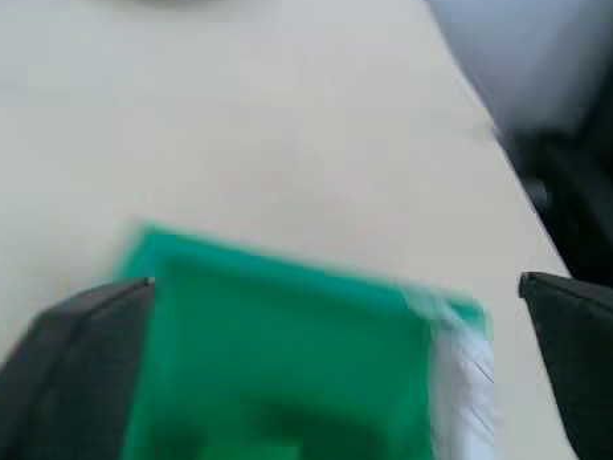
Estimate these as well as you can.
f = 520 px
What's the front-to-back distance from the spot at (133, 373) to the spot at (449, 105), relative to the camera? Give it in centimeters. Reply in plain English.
I'd say 37.6 cm.
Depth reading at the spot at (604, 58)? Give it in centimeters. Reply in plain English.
82.3 cm from the camera.
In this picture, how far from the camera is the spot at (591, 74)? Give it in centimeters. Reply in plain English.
Somewhere near 87.0 cm.
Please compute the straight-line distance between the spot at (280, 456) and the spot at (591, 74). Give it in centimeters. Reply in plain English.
Somewhere around 90.6 cm.
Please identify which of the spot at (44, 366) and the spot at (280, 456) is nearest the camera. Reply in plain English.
The spot at (44, 366) is nearer.
